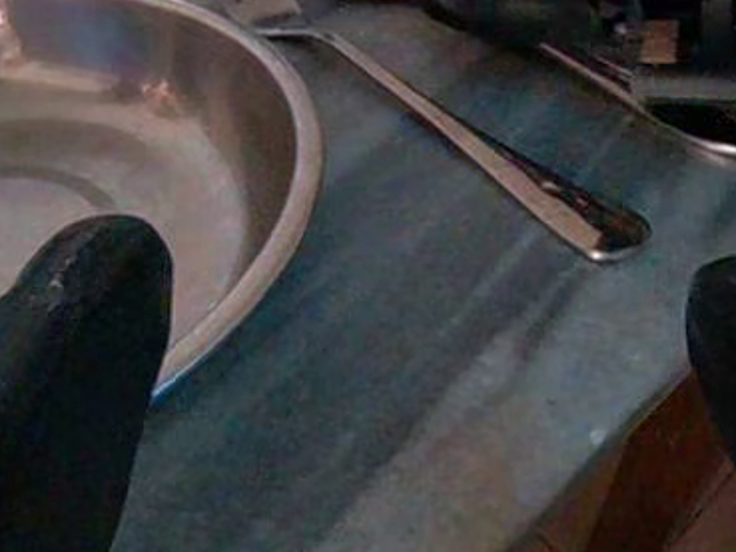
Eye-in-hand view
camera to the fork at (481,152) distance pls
approx. 8.1 inches

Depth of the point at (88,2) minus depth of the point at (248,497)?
approx. 2.6 inches

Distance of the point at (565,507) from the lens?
approx. 5.7 inches

